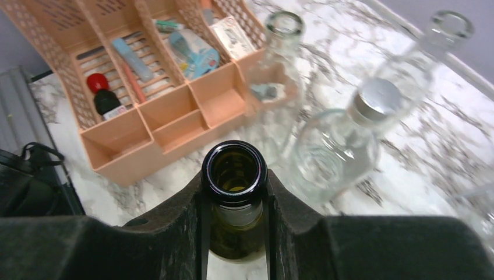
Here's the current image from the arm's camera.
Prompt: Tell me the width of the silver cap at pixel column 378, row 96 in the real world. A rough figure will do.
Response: 32 mm

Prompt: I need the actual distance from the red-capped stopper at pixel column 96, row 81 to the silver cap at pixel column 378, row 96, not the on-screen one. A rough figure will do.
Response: 441 mm

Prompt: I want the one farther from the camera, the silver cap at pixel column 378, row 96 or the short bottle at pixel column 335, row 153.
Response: The short bottle

